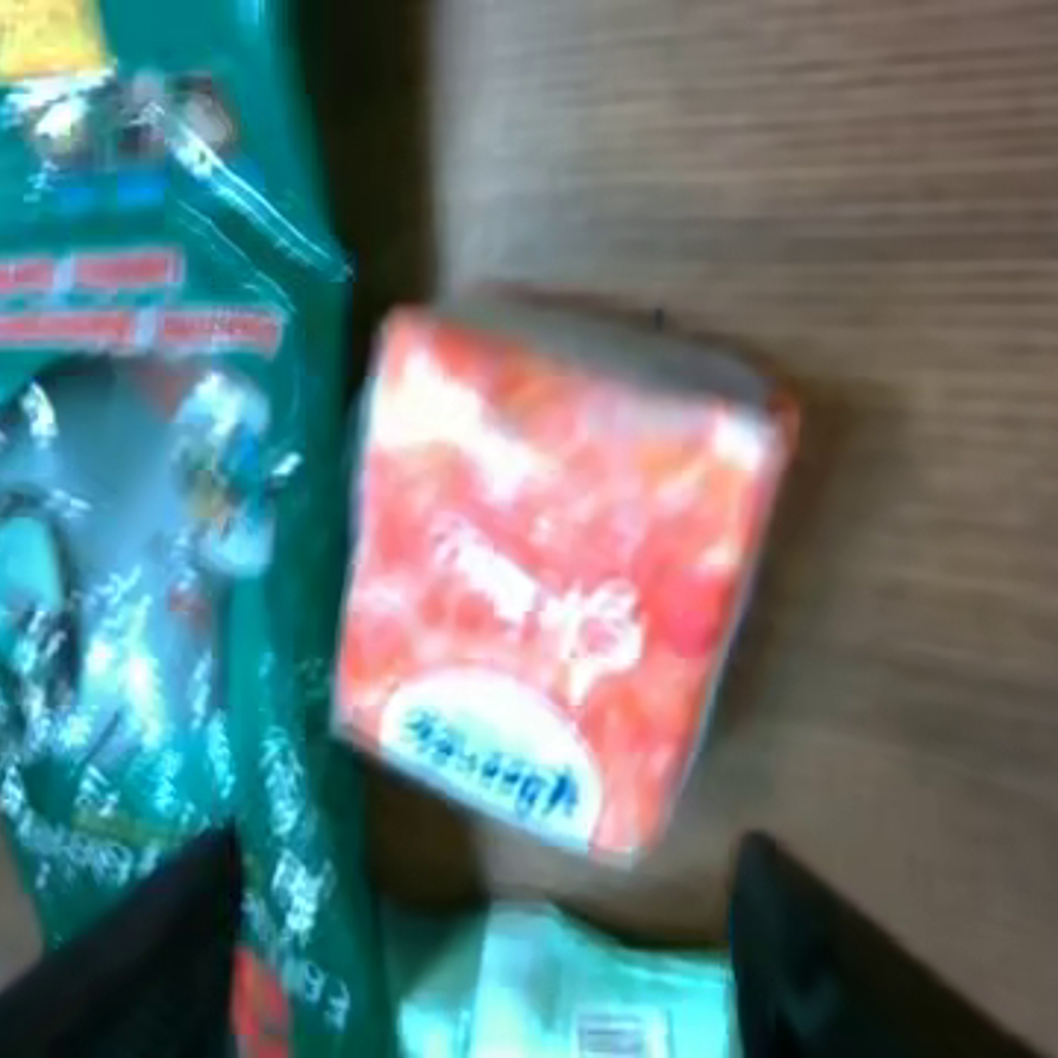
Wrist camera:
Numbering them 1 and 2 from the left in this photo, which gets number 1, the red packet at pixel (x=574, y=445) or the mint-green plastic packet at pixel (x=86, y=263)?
the mint-green plastic packet
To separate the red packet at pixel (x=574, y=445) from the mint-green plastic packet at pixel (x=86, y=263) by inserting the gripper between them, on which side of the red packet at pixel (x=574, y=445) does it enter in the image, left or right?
left
